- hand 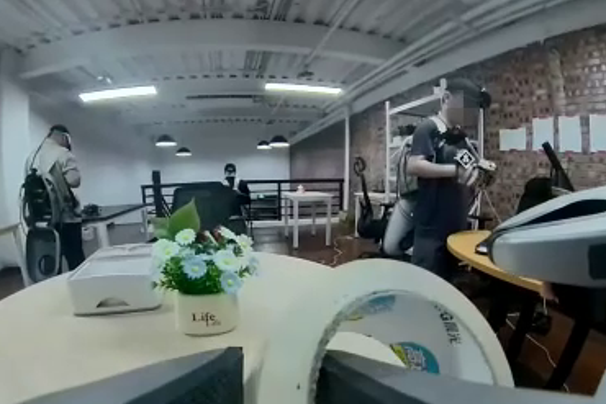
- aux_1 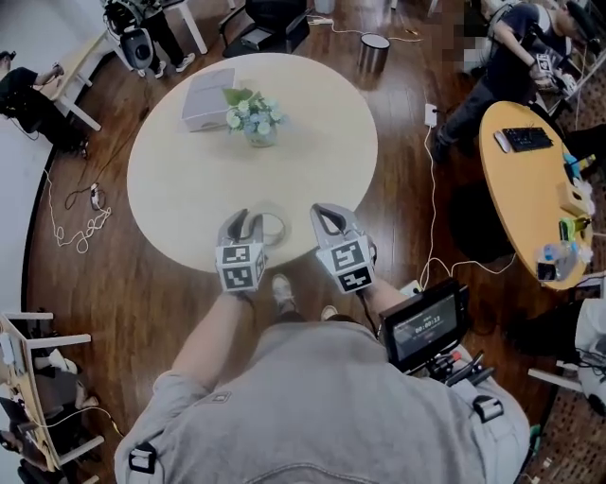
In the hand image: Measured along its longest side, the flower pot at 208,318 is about 109 millimetres.
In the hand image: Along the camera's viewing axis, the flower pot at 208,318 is 397 millimetres out.
